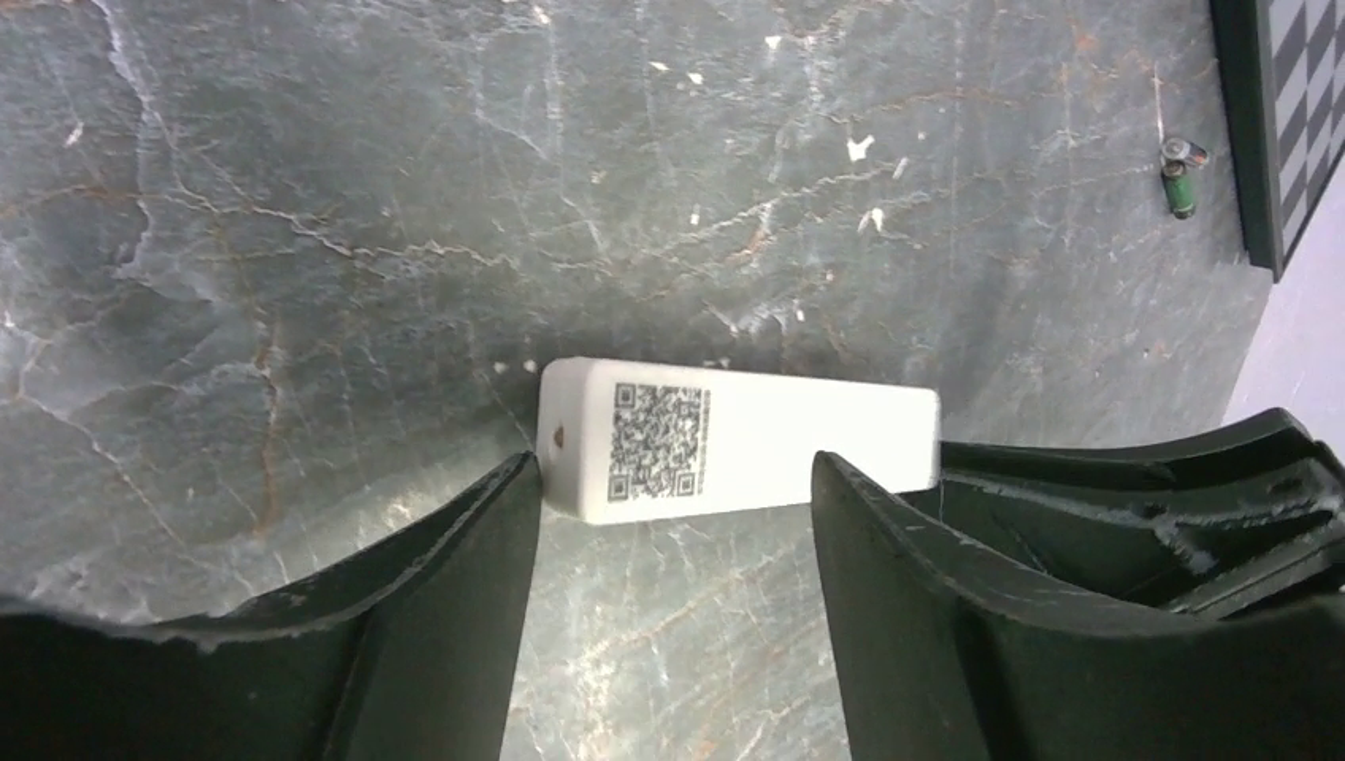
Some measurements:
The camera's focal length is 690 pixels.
50 millimeters of clearance, enough for the white remote?
=> yes
